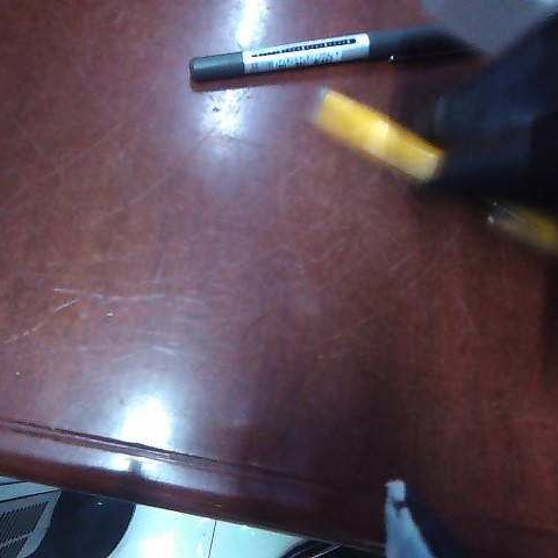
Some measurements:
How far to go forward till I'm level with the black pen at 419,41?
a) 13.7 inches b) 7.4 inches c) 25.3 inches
b
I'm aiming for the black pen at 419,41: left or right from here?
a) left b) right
b
